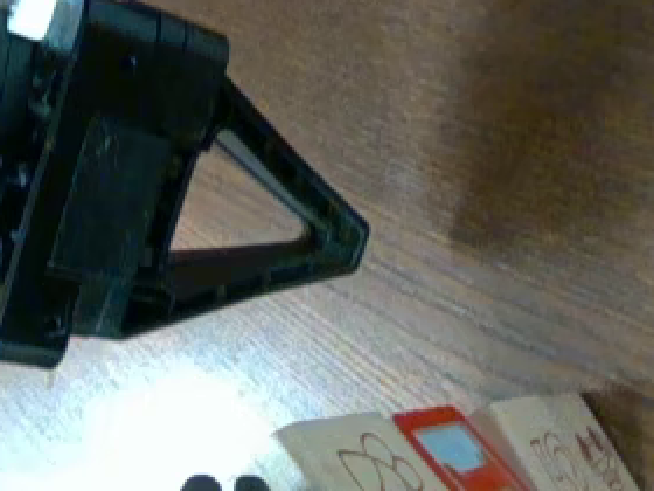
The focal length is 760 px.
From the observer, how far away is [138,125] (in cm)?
13.1

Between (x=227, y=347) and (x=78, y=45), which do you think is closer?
(x=78, y=45)

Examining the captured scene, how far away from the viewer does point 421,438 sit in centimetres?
13.4

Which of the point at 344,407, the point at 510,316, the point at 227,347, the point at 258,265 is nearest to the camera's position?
the point at 258,265

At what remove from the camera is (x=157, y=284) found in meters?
0.164

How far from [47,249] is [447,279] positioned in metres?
0.130

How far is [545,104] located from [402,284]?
0.065m

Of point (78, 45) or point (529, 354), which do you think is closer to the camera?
point (78, 45)

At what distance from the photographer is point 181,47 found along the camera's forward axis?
0.432ft

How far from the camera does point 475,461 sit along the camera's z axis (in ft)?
0.465

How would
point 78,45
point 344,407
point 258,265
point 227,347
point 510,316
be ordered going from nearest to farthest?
point 78,45, point 258,265, point 510,316, point 344,407, point 227,347

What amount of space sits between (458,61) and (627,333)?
0.301ft

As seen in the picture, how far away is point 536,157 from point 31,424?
0.253 meters

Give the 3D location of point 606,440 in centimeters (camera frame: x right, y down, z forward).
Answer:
(6.6, 4.7, 19.2)

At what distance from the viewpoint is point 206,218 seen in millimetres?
288

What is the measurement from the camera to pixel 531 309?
21.1 centimetres

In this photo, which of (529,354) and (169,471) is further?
(169,471)

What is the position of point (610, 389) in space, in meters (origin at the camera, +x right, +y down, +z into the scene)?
(0.068, 0.035, 0.197)

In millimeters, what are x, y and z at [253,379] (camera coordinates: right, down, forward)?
(-26, 47, 264)

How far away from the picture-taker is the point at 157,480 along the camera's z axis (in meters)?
0.285

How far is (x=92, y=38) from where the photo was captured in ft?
0.398

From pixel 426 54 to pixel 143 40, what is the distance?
132mm
